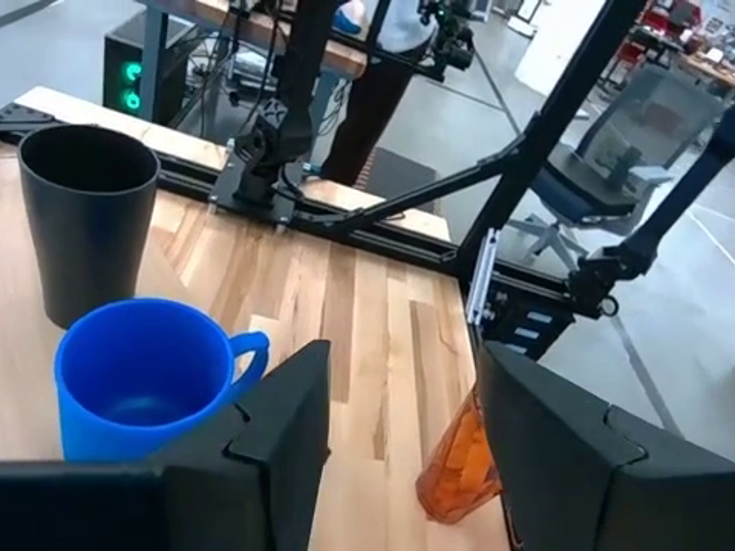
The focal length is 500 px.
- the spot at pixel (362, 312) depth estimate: 27.5 in
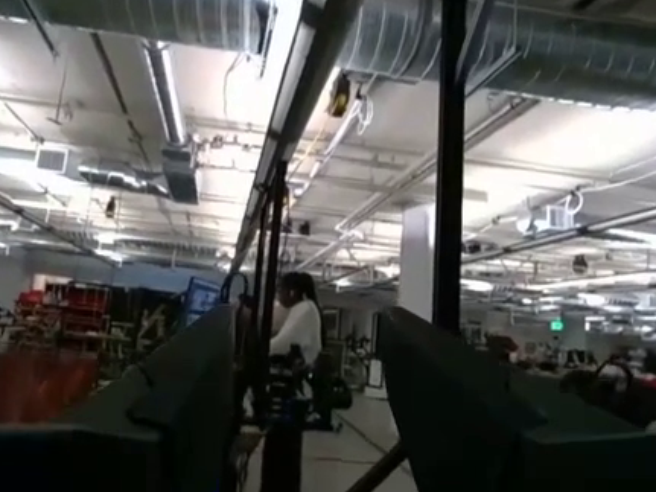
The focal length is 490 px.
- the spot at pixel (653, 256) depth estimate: 221.5 in
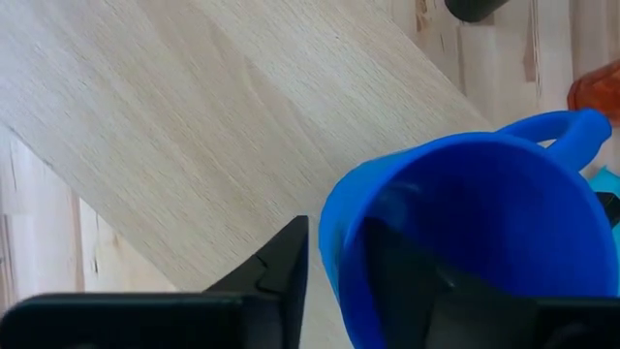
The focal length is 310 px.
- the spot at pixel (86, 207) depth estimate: 12.1 in
